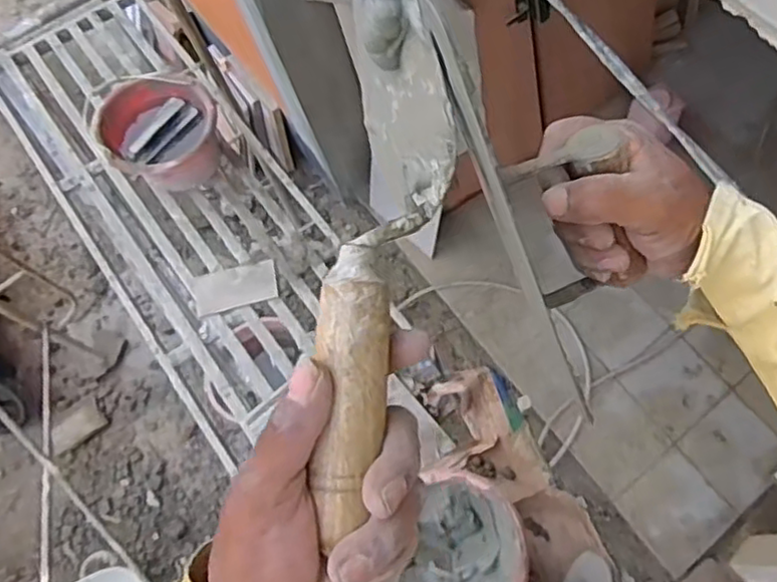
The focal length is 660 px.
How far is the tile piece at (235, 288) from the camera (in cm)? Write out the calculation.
Opposite edges: (192, 298), (277, 278)
True span ~ 20.9 cm
Span in the image = sqrt((277 - 192)**2 + (298 - 278)**2) = 87 px
Depth = focal length * true span / span in the image = 660 * 20.9 / 87 = 158.6 cm
